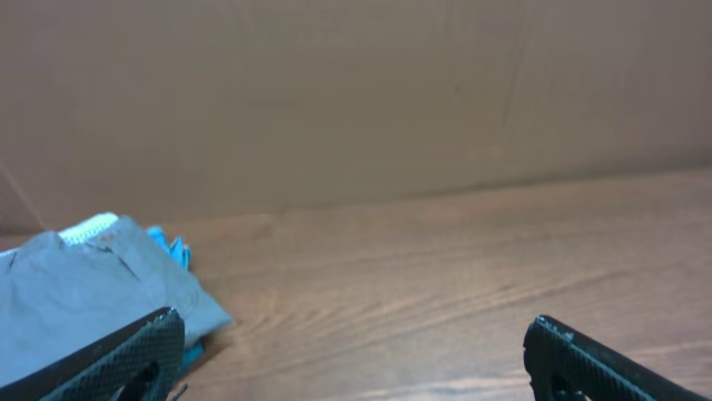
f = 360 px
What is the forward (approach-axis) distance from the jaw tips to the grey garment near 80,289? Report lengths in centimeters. 22.6
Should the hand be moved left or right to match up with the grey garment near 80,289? left
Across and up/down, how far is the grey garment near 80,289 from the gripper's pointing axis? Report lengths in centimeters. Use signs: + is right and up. -29.2, -17.7
